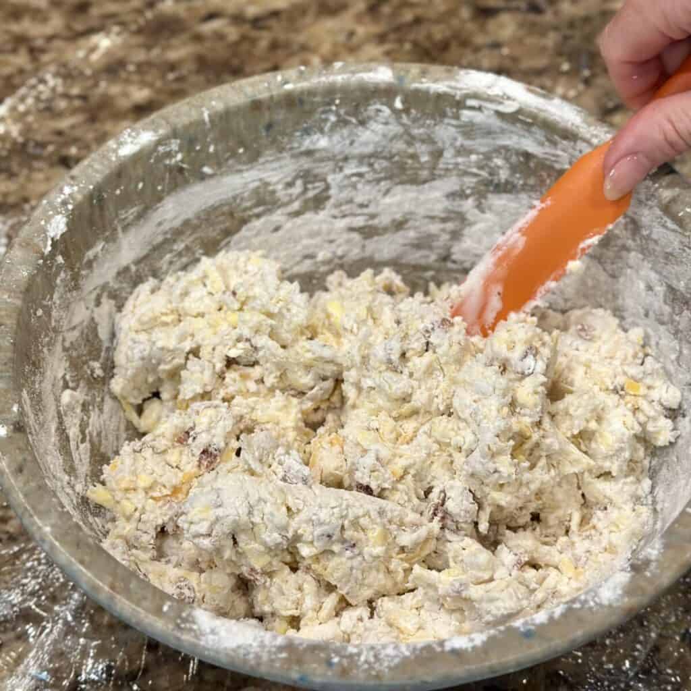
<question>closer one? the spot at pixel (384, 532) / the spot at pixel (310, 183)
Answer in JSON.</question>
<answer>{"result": "spot at pixel (384, 532)"}</answer>
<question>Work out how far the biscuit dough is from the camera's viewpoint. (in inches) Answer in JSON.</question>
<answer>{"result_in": 19}</answer>
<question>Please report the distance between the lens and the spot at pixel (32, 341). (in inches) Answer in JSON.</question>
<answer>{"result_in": 19}</answer>
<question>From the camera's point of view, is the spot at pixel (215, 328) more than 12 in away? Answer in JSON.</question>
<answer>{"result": true}</answer>
